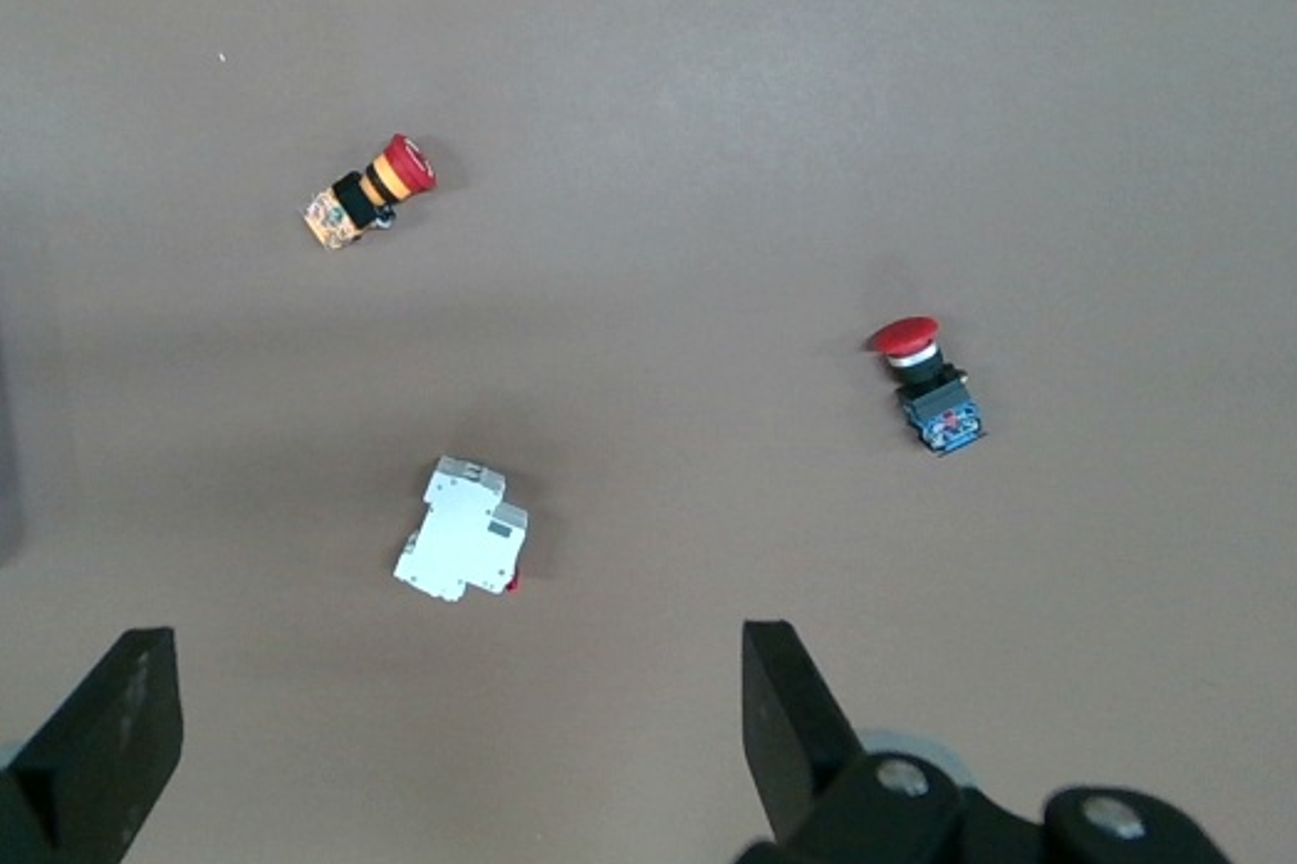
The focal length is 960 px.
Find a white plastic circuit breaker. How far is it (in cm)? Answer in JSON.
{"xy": [471, 535], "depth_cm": 58.5}
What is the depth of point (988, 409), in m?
0.59
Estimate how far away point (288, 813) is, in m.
0.65
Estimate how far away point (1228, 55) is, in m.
0.56
